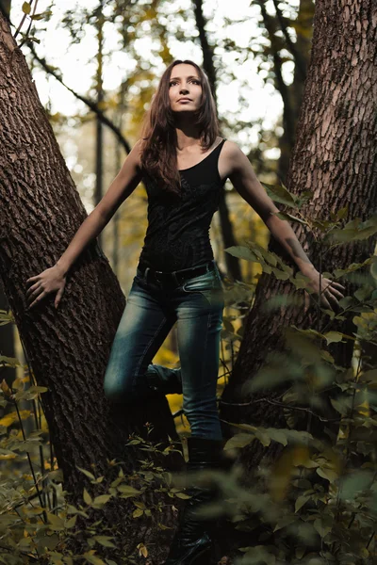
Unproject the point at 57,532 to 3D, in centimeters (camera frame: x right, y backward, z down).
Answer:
(-51, -236, 98)

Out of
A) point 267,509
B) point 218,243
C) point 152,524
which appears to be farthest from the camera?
point 218,243

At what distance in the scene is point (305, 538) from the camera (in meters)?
2.25

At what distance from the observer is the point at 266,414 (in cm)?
301

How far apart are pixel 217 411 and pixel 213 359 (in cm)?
27

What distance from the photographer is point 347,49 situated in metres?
3.01

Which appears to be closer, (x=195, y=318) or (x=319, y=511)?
(x=319, y=511)

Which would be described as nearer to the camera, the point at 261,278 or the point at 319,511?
the point at 319,511

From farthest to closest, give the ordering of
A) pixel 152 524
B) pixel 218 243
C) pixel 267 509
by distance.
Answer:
pixel 218 243
pixel 152 524
pixel 267 509

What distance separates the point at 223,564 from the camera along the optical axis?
2908mm

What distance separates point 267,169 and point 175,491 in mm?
5171

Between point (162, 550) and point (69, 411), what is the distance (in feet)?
2.56

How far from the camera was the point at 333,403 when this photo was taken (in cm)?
245

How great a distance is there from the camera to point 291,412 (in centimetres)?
294

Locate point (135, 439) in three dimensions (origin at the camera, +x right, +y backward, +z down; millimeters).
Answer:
(-250, -2832, 736)

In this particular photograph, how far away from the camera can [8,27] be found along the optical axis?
10.2 ft

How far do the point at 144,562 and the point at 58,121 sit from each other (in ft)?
21.8

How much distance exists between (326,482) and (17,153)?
221 cm

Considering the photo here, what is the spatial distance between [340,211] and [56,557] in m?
1.62

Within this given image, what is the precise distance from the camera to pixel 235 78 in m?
6.24

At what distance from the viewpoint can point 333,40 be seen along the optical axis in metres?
3.05

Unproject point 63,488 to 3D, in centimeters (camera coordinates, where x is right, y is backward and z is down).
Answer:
(-61, -297, 101)
